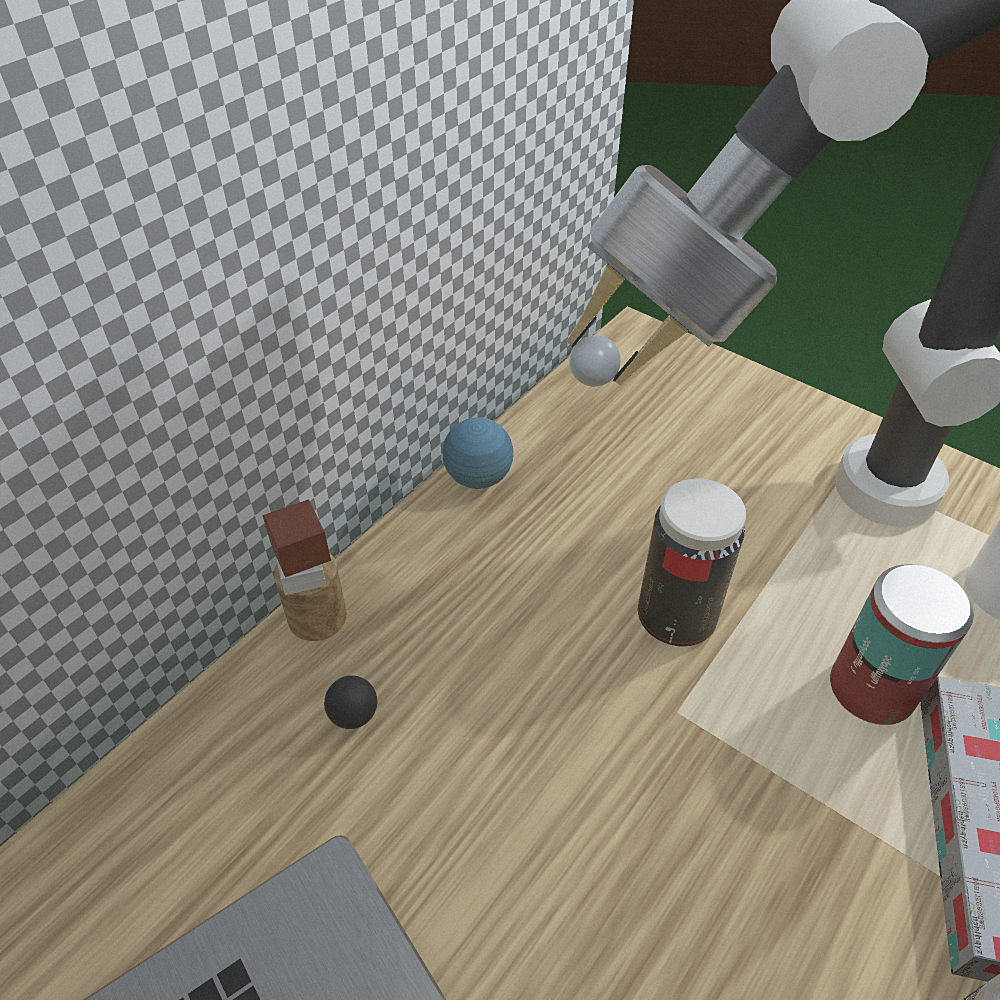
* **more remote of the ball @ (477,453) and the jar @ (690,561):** ball
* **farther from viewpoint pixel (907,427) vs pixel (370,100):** pixel (907,427)
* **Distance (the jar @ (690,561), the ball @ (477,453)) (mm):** 239
